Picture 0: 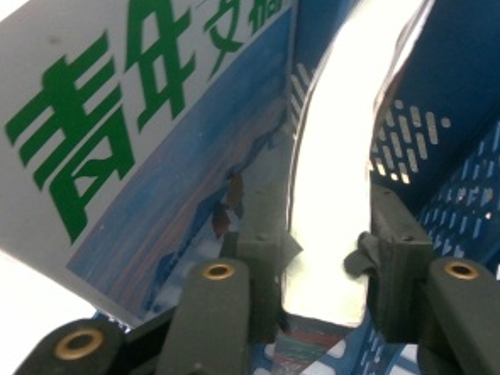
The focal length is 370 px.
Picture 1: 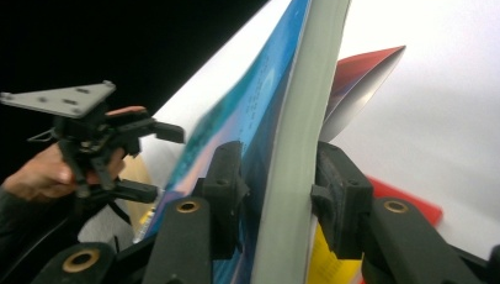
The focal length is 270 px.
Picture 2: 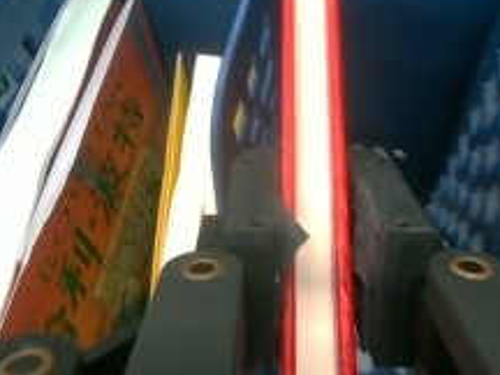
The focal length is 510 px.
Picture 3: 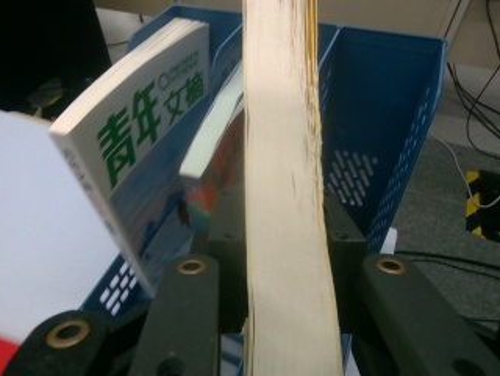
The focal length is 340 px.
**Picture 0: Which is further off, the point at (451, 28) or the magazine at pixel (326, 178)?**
point at (451, 28)

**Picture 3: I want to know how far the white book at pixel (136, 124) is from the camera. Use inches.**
11.4

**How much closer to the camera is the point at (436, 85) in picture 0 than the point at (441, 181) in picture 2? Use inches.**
1.3

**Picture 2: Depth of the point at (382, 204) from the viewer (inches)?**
3.3

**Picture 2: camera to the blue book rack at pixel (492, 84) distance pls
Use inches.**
6.8

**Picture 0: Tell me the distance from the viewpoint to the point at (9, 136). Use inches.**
3.7

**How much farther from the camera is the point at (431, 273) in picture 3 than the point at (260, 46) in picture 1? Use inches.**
26.0

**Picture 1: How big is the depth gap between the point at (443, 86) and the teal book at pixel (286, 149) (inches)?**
5.5

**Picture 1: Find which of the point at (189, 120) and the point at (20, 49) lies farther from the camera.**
point at (20, 49)

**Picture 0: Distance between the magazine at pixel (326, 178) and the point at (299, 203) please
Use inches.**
0.3

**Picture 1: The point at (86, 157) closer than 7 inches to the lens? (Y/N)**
N.

